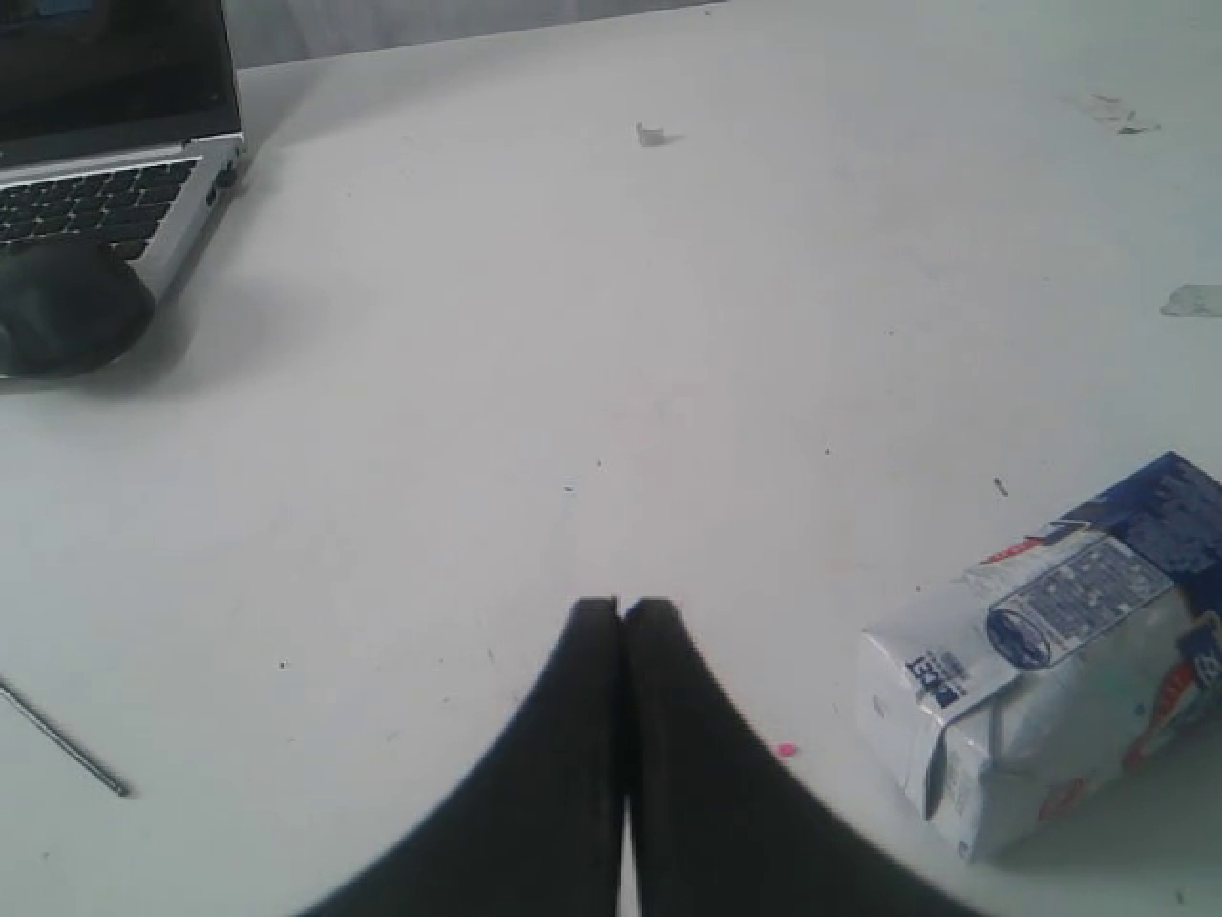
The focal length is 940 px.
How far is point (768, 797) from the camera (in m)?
0.07
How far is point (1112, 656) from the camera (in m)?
0.19
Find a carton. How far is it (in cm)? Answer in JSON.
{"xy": [1072, 661], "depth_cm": 19.1}
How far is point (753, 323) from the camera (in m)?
0.38
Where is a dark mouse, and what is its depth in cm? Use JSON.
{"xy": [65, 308], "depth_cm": 39.3}
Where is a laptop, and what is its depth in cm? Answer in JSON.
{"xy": [105, 134], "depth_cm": 55.5}
